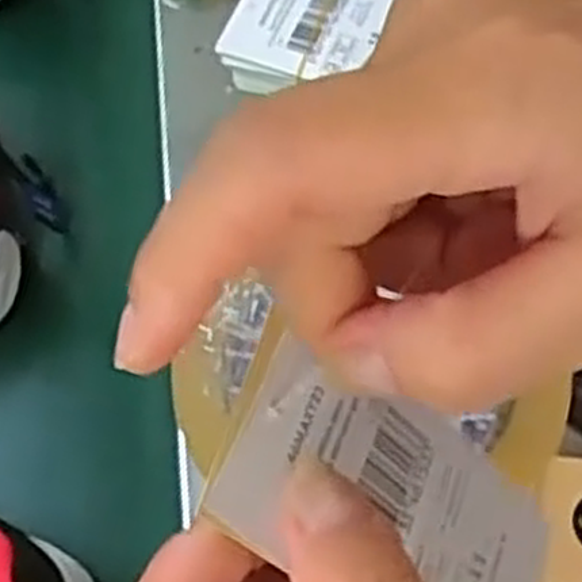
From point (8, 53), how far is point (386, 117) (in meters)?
0.456

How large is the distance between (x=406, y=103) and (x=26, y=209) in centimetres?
35.0

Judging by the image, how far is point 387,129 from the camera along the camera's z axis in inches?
5.98

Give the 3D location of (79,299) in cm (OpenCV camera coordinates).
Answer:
(-9.8, 0.4, 49.3)

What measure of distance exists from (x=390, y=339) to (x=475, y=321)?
0.046 ft

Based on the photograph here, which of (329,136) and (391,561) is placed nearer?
(329,136)

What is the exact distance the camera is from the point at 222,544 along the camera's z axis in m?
0.179

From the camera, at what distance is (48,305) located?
0.484 metres

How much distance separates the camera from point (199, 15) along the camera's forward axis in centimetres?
52.7

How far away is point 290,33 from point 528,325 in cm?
30.0

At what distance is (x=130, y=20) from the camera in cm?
53.1

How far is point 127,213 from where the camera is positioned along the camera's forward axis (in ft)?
1.726

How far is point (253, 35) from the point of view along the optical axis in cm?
44.7

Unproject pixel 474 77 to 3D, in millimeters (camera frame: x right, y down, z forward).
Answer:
(26, -30, 154)

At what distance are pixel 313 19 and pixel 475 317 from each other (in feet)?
0.987

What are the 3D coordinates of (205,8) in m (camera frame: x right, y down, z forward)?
(-0.042, -0.138, 0.527)

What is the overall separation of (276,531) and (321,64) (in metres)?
0.287

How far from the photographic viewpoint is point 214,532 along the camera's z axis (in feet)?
0.585

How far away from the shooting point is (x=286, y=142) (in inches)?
5.94

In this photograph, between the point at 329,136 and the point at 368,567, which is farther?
the point at 368,567
